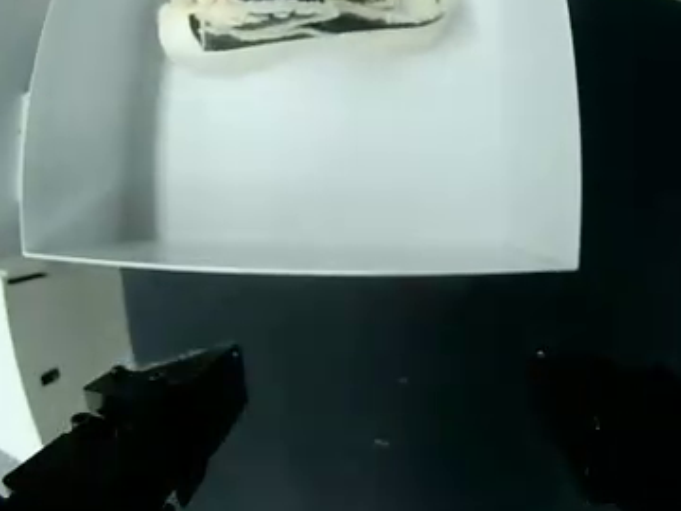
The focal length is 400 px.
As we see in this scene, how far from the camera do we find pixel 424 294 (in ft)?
1.132

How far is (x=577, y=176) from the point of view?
0.189 m

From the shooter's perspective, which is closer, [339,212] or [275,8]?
[275,8]

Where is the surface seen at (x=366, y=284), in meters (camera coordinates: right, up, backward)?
(0.022, -0.026, -0.349)

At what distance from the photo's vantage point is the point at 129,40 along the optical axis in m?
0.306

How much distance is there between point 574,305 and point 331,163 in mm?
262

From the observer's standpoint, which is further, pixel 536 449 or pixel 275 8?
pixel 536 449

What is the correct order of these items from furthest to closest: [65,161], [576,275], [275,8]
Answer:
[576,275]
[65,161]
[275,8]

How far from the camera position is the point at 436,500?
0.371 metres

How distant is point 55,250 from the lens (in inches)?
10.54

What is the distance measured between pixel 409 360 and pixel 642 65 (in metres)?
0.387

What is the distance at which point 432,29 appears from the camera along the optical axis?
11.43 inches

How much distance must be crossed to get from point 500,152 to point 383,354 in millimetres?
209

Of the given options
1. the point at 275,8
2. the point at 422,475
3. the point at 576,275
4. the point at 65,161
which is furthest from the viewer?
the point at 422,475

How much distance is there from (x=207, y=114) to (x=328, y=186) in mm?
137

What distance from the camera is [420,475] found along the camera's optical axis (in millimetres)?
369

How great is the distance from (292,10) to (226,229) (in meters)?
0.199

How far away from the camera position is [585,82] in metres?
0.305

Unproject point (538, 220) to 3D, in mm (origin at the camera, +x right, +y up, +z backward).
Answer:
(136, 22, -251)

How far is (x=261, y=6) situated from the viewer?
0.791 feet

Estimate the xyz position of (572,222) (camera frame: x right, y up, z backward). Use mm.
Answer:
(129, 16, -196)

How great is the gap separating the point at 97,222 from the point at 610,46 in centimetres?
53.2

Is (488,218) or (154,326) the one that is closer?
(488,218)
